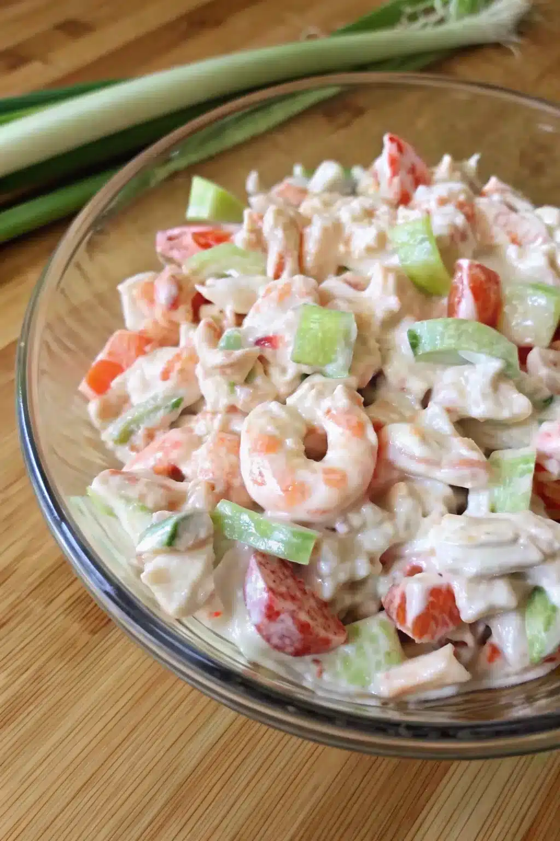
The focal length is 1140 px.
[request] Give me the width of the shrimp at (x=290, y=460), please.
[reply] Edge to edge, the shrimp at (x=290, y=460) spans 3.9 centimetres.
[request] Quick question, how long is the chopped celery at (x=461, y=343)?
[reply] The true length of the chopped celery at (x=461, y=343), not its pixel size, is 3.2 centimetres.
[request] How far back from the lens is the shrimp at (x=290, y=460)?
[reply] The scene depth at the shrimp at (x=290, y=460) is 30.7 centimetres.
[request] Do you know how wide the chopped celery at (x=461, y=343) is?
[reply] Edge to edge, the chopped celery at (x=461, y=343) spans 1.3 centimetres.
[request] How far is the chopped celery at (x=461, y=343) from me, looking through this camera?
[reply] The distance between the camera and the chopped celery at (x=461, y=343) comes out to 32.8 centimetres.
